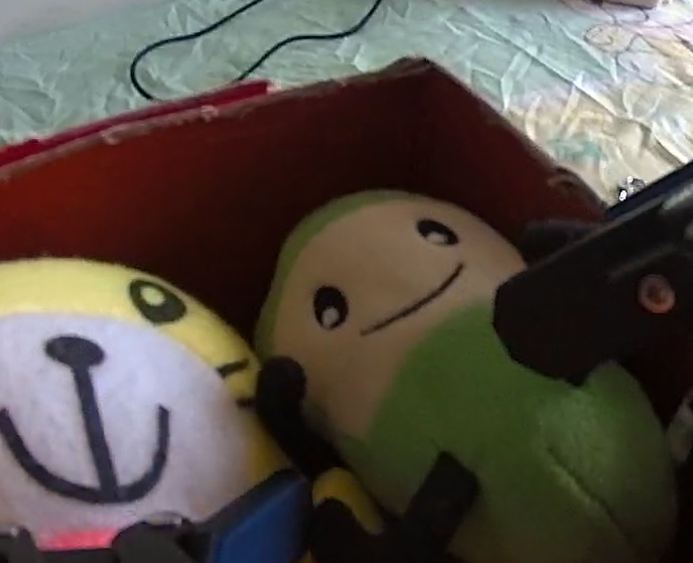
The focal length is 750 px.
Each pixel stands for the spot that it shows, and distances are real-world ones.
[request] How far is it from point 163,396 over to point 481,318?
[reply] 6.8 cm
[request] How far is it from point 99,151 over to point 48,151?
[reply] 1.4 cm
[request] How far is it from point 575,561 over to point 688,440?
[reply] 4.3 cm
